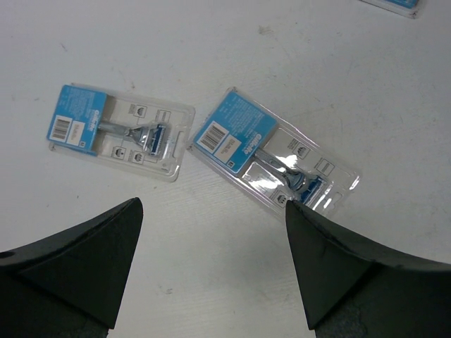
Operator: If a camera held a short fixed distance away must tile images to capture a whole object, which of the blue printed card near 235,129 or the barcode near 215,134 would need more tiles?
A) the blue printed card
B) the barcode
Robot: A
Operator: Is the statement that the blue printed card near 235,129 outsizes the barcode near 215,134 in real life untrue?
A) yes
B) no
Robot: B
